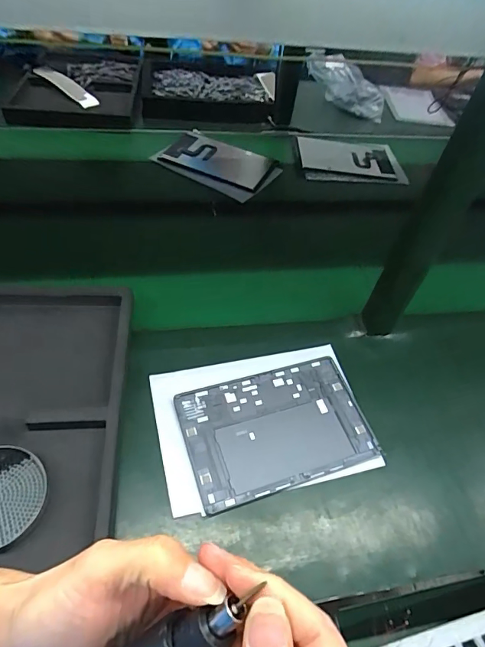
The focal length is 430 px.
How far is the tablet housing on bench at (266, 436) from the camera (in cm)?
59.6
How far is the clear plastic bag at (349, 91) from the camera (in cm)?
122.0
